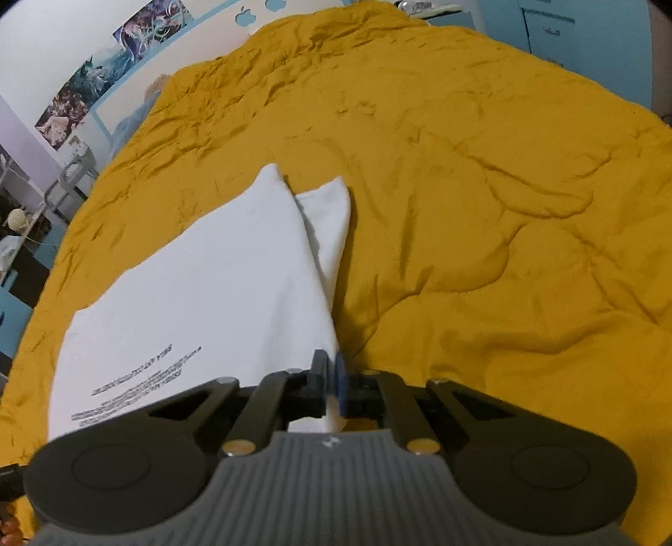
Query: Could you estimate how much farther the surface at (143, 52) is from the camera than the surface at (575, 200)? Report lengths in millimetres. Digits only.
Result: 952
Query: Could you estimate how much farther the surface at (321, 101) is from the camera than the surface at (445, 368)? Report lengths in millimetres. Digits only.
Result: 317
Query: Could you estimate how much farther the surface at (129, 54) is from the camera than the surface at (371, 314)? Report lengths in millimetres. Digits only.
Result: 904
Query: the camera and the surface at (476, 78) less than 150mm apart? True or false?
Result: False
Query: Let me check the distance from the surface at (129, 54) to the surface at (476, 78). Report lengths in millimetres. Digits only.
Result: 1839
